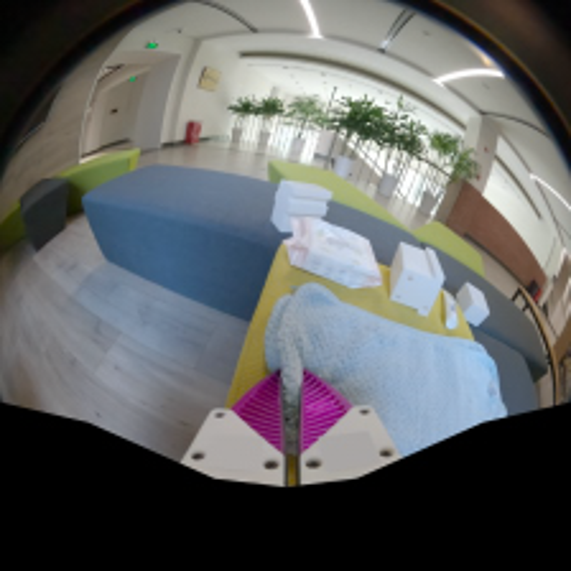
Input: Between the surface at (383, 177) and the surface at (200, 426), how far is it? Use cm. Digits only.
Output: 427.0
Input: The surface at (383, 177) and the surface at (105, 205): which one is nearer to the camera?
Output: surface at (105, 205)
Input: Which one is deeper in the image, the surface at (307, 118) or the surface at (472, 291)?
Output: surface at (307, 118)
